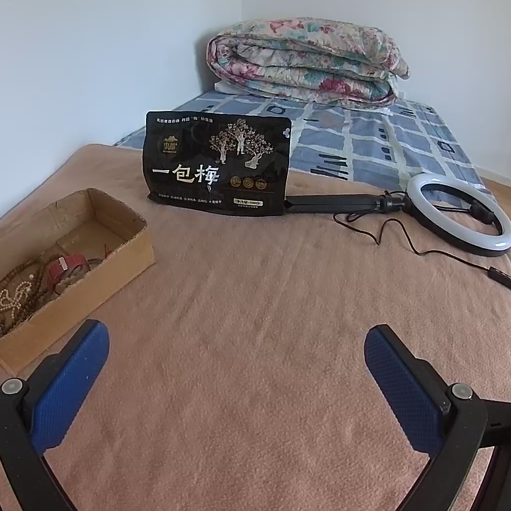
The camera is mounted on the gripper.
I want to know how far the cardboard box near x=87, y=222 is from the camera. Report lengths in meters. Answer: 0.472 m
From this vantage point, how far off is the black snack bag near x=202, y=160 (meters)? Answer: 0.480 m
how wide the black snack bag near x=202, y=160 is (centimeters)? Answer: 15.8 cm
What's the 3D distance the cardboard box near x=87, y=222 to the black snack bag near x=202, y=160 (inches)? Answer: 8.4 in
